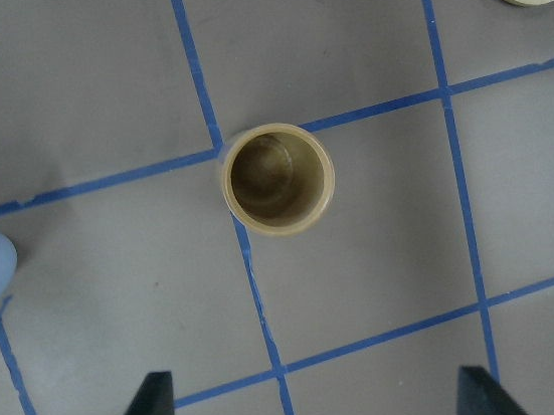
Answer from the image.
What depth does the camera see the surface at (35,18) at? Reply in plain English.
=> Estimated at 40.9 centimetres.
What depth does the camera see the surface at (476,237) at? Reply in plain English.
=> Estimated at 50.6 centimetres.
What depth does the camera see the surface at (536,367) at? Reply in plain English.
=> Estimated at 54.3 centimetres.
